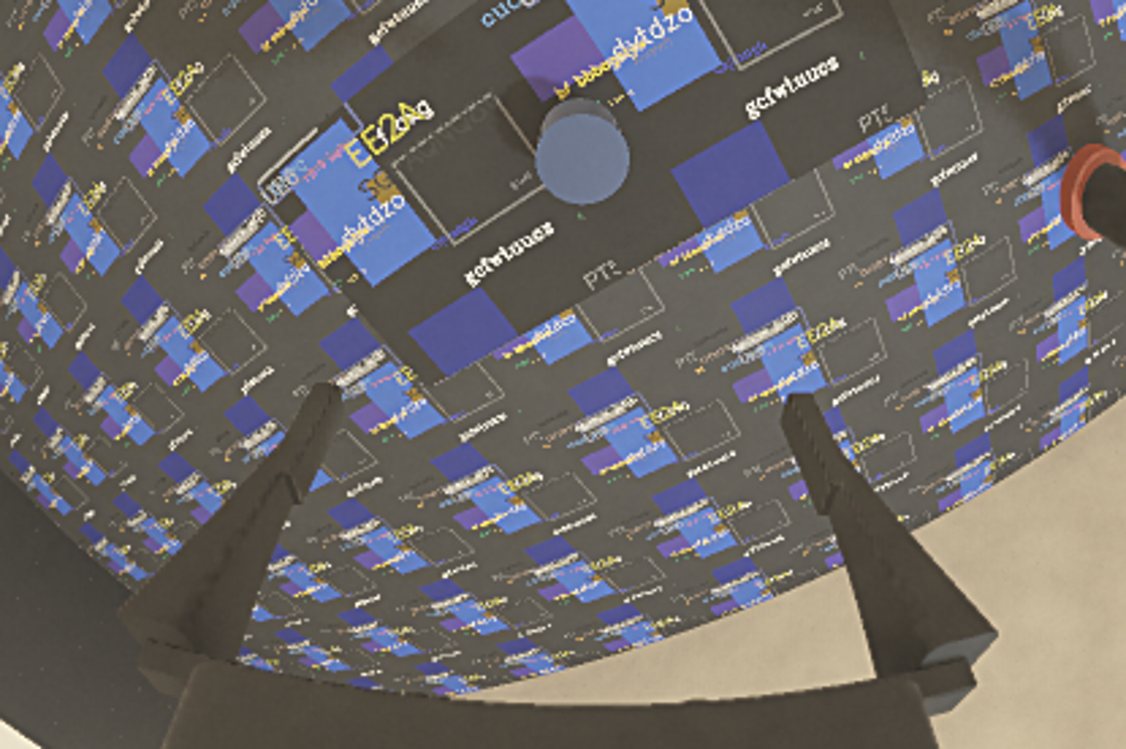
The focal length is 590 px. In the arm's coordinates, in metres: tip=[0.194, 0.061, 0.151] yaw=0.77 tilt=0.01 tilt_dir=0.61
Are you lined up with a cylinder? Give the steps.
Cylinder: pixel (581, 153)
Spot straight below the gripper: (564, 164)
Error right in the image: about 0.009 m
Error up in the image: about 0.007 m
Image right, in the arm's axes = (cos(yaw), sin(yaw)) = (cos(0.77), sin(0.77)) = (0.718, 0.696)
Image up, in the arm's axes = (-sin(yaw), cos(yaw)) = (-0.696, 0.718)
Move = error right * image right + error up * image up = 0.009 * (0.718, 0.696) + 0.007 * (-0.696, 0.718) = (0.002, 0.011) m
Target = tip + move = (0.194, 0.061) + (0.002, 0.011) = (0.196, 0.072) m
Length of the move = sqrt(0.002^2 + 0.011^2) = 0.011 m
Lined up (within 0.02 m)? 0.011 < 0.02, so yes
